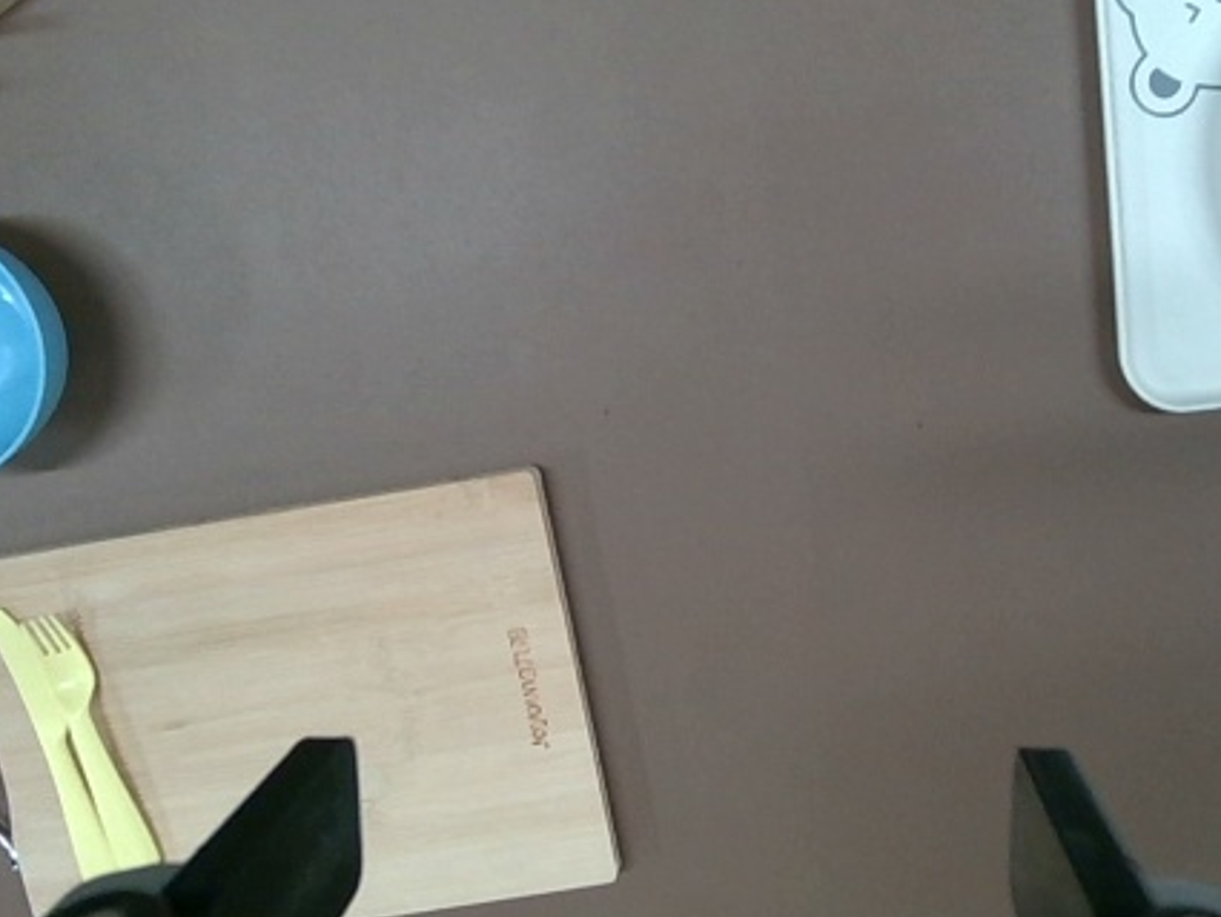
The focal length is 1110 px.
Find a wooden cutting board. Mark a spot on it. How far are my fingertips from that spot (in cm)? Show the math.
Where the fingertips would meet: pixel (687, 810), depth ≈ 16.4 cm
Wooden cutting board: pixel (394, 623), depth ≈ 59.4 cm
Forward = object depth - fingertip depth = 59.4 - 16.4 = 43.0 cm
Right of the fingertips ≈ -18.4 cm
Down from the fingertips ≈ 6.2 cm
Total distance = √(forward² + right² + down²) = √(43.0² + (-18.4)² + 6.2²) = 47.2 cm
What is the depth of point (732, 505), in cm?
60.1
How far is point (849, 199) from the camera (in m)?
0.58
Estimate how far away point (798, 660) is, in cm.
61.4
